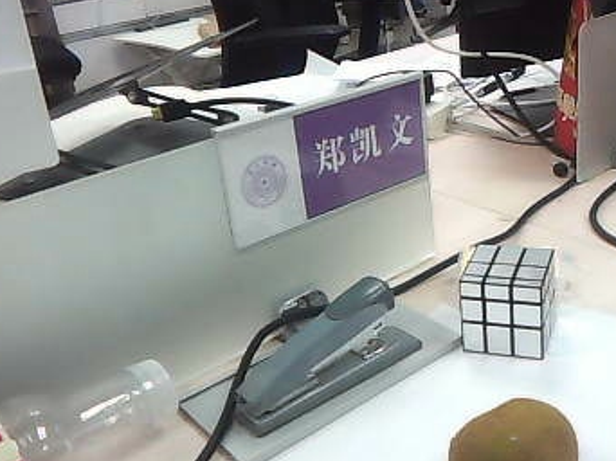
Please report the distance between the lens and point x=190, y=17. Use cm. About 388.9 centimeters.
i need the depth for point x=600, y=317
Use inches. About 22.8 inches.
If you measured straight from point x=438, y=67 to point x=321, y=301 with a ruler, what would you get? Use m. About 0.566 meters.
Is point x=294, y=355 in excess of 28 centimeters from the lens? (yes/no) Yes.
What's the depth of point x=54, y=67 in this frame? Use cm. About 325.7 centimeters.
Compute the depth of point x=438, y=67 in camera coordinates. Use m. About 1.088 meters.
